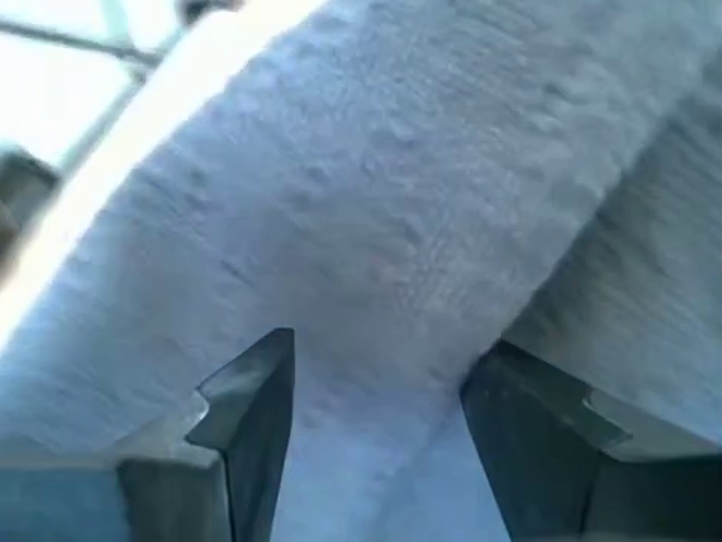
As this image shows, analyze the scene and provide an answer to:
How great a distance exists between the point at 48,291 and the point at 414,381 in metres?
0.078

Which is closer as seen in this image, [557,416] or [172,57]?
[557,416]

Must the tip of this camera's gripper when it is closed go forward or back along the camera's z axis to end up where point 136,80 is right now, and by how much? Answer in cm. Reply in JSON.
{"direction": "forward", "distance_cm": 23.7}

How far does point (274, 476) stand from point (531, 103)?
0.087 m

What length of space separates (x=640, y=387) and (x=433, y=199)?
0.064 meters

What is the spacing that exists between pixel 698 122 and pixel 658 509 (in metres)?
0.088

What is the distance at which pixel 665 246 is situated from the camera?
11.0cm

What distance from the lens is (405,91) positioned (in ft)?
0.314

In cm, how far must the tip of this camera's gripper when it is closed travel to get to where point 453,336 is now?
1.8

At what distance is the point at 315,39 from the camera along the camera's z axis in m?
0.095

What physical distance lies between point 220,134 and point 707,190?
10.3cm

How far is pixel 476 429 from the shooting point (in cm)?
9.7

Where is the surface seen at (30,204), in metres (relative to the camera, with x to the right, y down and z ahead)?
(-0.184, -0.037, 0.259)

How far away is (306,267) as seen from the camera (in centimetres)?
9.9

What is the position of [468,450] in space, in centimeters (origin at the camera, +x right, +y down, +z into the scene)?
(2.3, 3.9, 10.8)

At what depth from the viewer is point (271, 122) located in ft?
0.313

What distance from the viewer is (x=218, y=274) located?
9.8 cm

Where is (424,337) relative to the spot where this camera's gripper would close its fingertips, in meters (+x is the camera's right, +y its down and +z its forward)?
(0.009, -0.005, -0.008)

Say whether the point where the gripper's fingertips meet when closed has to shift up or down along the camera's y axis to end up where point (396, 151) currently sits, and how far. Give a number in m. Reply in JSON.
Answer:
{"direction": "up", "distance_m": 0.042}

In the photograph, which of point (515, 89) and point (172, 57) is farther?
point (172, 57)

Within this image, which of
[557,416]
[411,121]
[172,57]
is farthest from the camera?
[172,57]

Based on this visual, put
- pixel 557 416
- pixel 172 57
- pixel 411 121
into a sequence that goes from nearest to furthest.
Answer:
pixel 557 416 → pixel 411 121 → pixel 172 57

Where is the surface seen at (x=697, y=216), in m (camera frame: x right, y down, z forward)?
(0.072, -0.012, 0.109)

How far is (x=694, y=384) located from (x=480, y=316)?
0.174 feet

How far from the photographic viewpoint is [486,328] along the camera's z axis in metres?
0.102

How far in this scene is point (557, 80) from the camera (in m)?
0.098

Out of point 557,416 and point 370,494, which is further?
point 370,494
